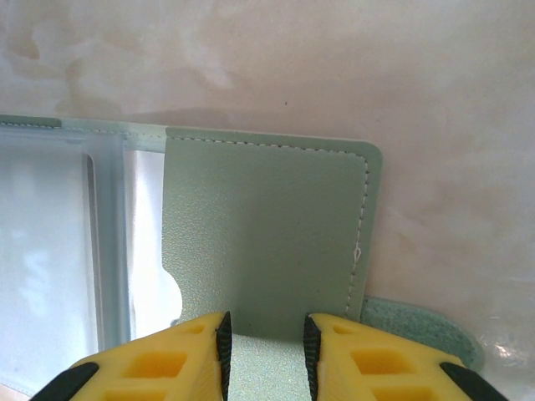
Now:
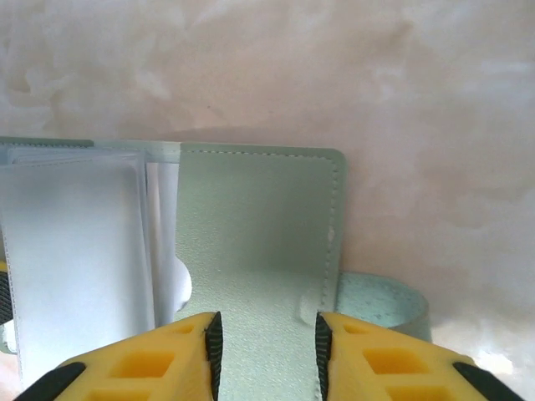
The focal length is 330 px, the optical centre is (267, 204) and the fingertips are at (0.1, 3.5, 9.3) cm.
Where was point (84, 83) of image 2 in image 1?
[110, 53]
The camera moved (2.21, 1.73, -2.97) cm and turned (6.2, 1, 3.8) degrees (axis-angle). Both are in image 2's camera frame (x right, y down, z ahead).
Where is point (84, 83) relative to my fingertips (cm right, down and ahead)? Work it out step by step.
Match in image 1: (110, 53)
Lens distortion: small
Corrected for the turn = (110, 53) rotated by (-6.2, -1, -3.8) degrees = (101, 104)
Shift in y = 104 - 83 = 21 px
Pixels from centre = 104 - 204 = -100 px
Depth = (focal length × move down - pixels from centre × move ahead) / shift = (330 × 1.73 - (-100) × (-2.97)) / 21 = (570.9 - 297) / 21 = 273.9 / 21 = 13.0 cm
Right of the camera = (x - centre x) × depth / focal length = (84 - 267) × 13.0 / 330 = -7.2 cm
Down from the camera = (y - centre y) × depth / focal length = (83 - 204) × 13.0 / 330 = -4.8 cm
Offset = (right, down, depth) - fingertips = (-7.2, -4.8, 13.0) - (0.1, 3.5, 9.3) = (-7.3, -8.3, 3.7) cm
Between the fingers? no
